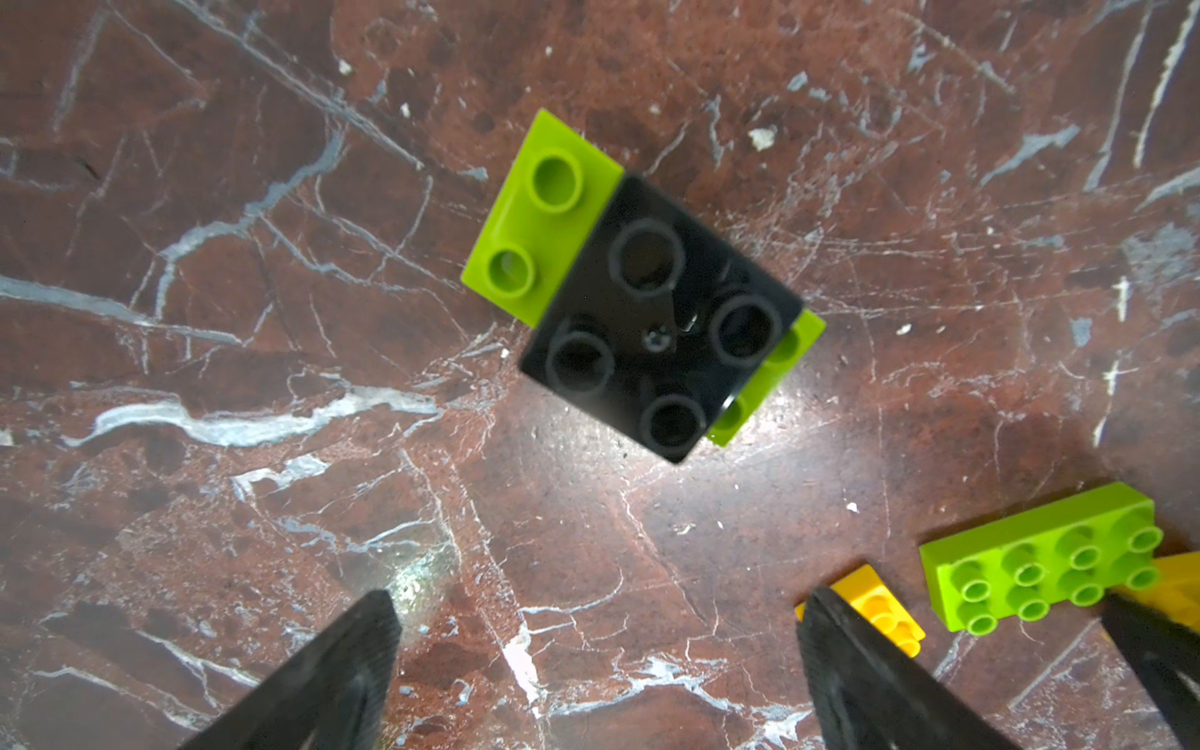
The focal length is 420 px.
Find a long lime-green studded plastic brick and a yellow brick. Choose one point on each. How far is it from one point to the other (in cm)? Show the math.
Long lime-green studded plastic brick: at (1072, 548), depth ≈ 13.3 cm
Yellow brick: at (860, 587), depth ≈ 14.9 cm
Offset in the image plane ≈ 6.1 cm
Depth offset = 14.9 - 13.3 = 1.6 cm
Distance = √(offset in the image plane² + depth offset²) = √(6.1² + 1.6²) = 6.3 cm
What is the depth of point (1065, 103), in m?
0.100
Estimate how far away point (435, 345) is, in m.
0.126
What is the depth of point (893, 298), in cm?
11.8
